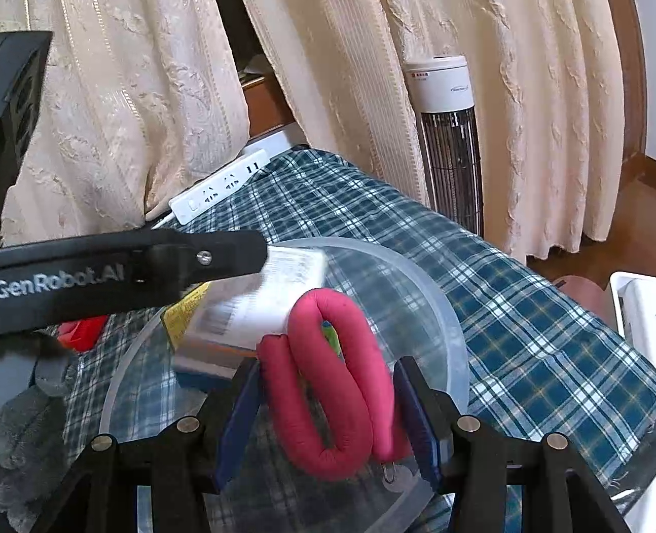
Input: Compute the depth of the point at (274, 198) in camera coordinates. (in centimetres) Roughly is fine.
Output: 41
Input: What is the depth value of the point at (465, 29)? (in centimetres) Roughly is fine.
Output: 52
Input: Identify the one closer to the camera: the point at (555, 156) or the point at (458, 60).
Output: point at (458, 60)
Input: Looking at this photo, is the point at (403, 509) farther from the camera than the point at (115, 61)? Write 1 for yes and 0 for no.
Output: 0
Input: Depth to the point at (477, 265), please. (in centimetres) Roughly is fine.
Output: 20
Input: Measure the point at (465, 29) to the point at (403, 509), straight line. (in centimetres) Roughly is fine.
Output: 83
